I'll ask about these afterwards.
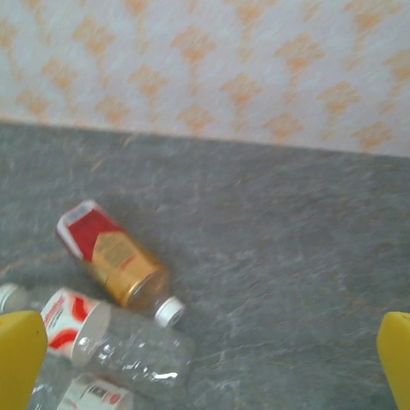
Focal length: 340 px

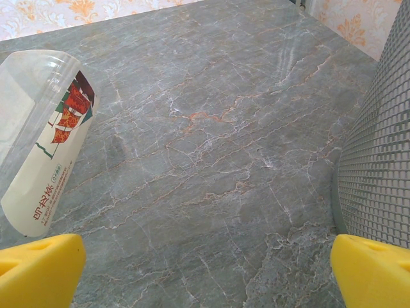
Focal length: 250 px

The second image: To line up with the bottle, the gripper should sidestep left.
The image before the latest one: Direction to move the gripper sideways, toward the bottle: left.
